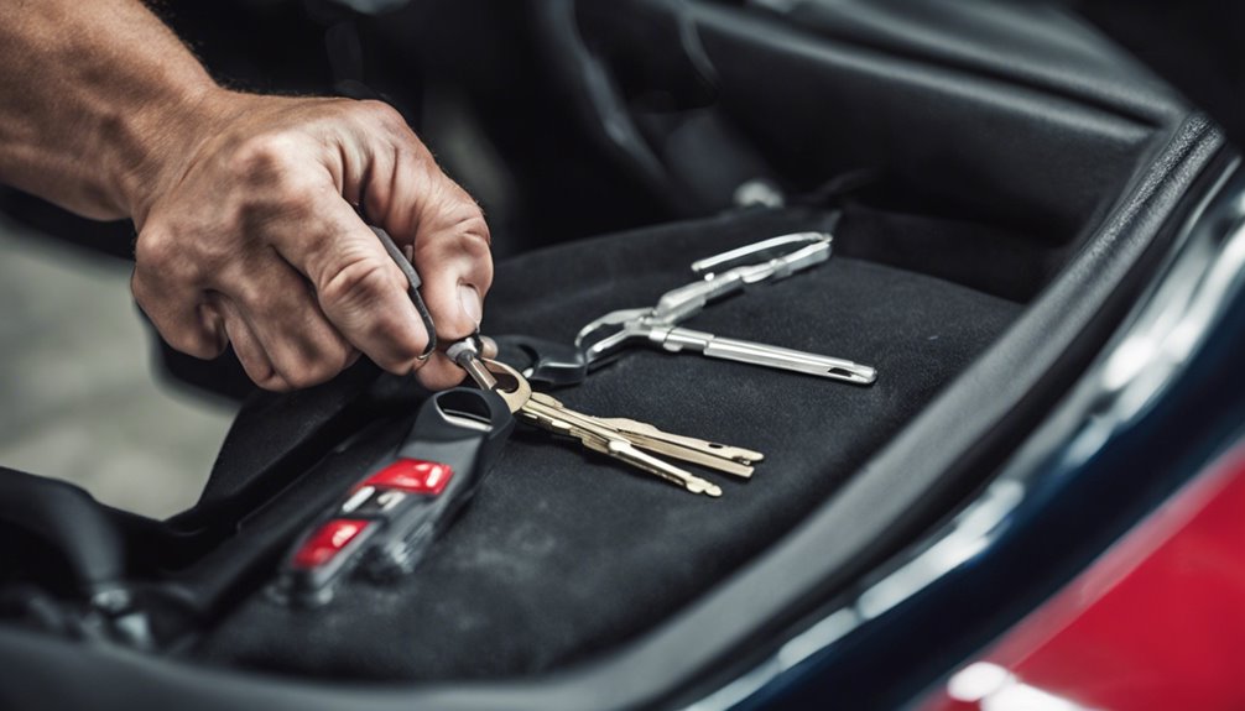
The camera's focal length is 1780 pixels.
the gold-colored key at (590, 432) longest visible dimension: 6.7cm
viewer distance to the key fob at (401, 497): 40.7cm
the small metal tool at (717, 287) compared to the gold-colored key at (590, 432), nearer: The gold-colored key
